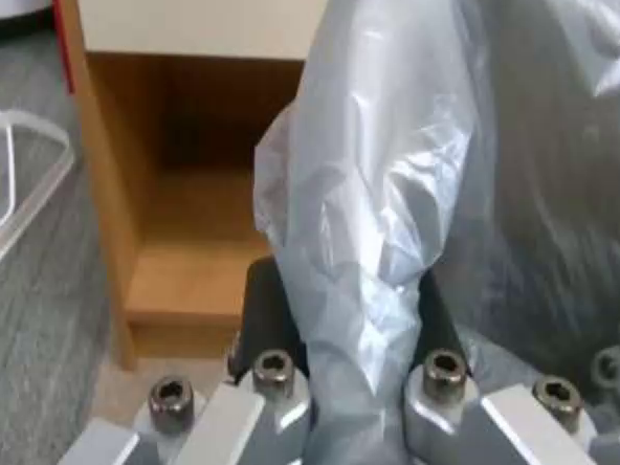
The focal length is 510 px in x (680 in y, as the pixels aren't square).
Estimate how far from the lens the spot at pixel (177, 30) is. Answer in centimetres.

36.3 cm

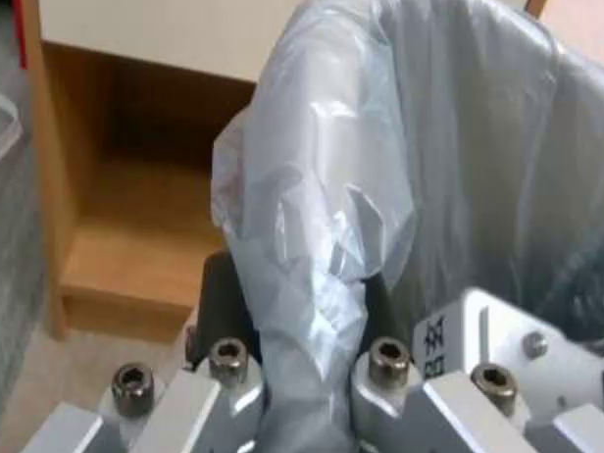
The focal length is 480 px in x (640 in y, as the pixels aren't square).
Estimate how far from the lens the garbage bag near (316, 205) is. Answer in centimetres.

10.1 cm

